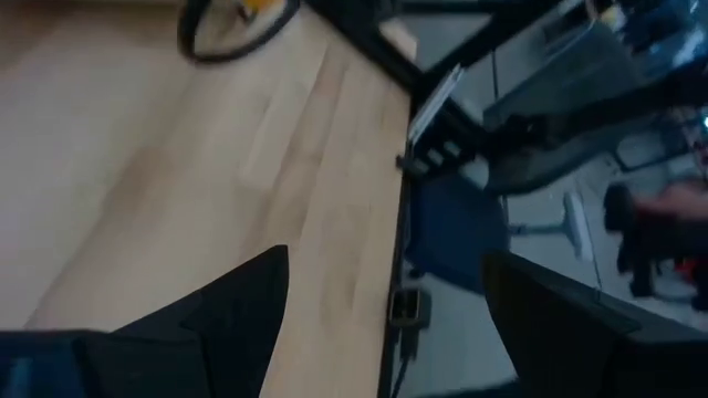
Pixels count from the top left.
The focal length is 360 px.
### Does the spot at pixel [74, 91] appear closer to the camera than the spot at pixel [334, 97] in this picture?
yes

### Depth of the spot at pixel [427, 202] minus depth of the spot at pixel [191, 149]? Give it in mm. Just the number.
668

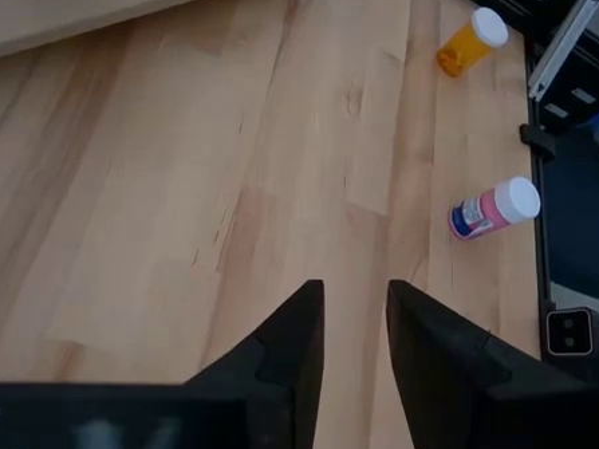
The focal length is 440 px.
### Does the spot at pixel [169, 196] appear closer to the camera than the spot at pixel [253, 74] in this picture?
yes

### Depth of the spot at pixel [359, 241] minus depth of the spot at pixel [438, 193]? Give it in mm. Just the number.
-58

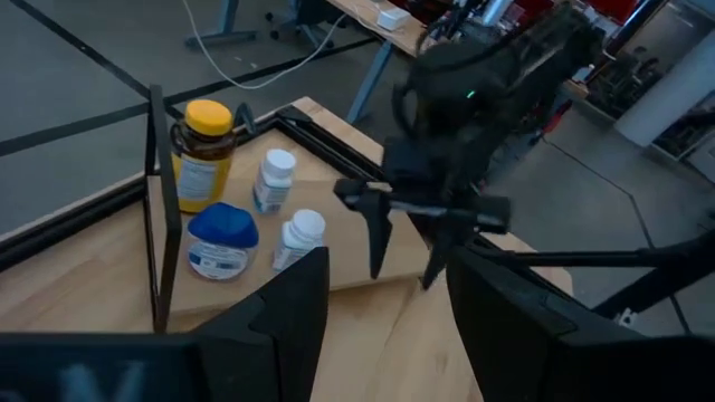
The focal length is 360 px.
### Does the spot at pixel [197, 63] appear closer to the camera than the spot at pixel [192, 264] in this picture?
no

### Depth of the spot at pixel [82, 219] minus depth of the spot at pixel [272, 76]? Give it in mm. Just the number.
-2453

